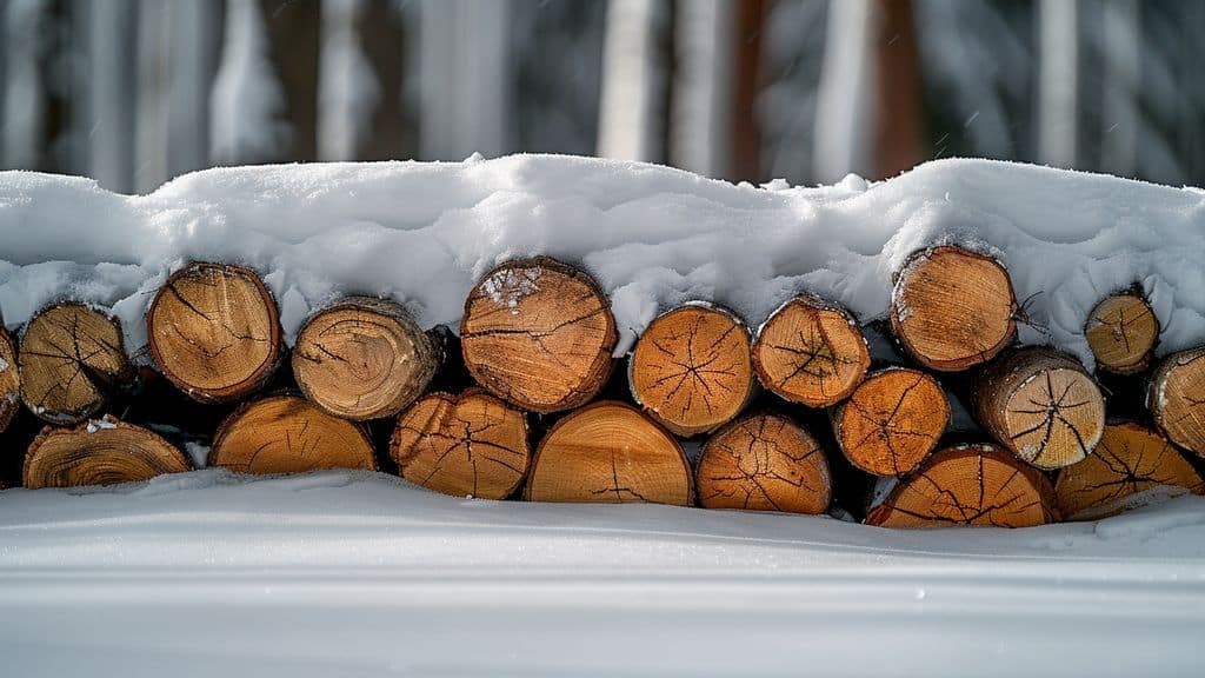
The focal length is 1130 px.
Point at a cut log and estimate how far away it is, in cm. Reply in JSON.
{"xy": [967, 491], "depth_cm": 158.8}
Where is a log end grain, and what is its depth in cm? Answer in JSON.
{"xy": [463, 445], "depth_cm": 161.6}
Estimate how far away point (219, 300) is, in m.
1.575
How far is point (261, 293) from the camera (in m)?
1.576
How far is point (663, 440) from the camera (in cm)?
159.4
